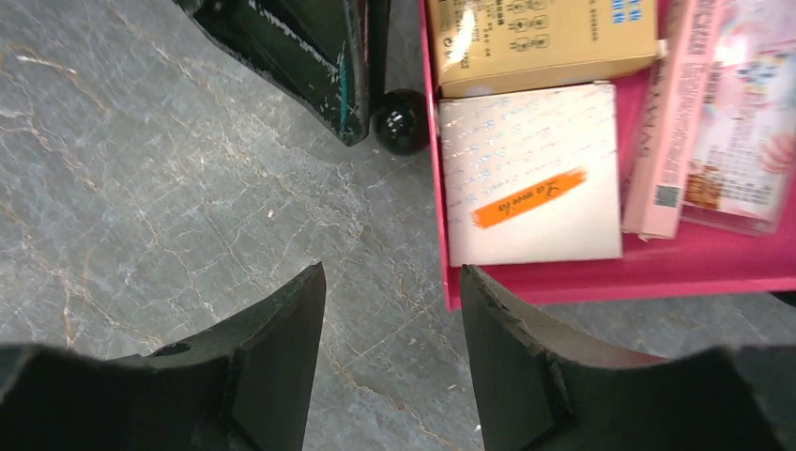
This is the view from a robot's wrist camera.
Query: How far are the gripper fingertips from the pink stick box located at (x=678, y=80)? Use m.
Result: Roughly 0.144 metres
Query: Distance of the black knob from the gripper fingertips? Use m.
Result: Roughly 0.079 metres
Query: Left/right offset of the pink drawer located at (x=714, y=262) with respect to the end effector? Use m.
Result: Right 0.154 metres
